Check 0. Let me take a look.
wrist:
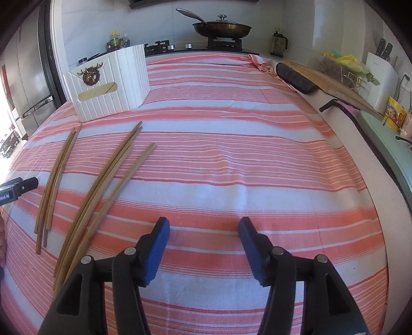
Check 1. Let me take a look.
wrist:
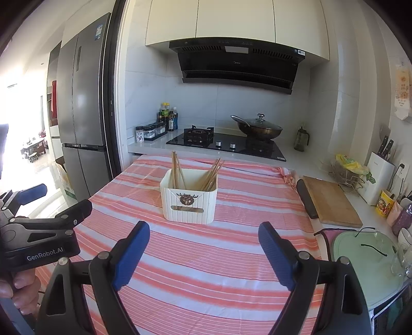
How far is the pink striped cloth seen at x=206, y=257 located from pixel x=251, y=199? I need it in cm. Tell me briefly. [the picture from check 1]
Close to 31.5 cm.
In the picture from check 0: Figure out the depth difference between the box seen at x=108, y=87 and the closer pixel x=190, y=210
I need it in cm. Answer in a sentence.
My estimate is 8.0 cm.
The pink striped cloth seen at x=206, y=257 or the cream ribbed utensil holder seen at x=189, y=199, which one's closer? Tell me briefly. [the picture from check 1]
Going with the pink striped cloth.
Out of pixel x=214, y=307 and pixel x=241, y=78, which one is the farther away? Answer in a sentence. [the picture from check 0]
Pixel x=241, y=78 is the more distant one.
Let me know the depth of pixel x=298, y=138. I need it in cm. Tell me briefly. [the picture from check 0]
About 19.0 cm from the camera.
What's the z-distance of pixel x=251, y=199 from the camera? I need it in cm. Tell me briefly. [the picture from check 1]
Looks like 59.3 cm.
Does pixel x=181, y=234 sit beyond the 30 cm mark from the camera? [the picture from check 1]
yes
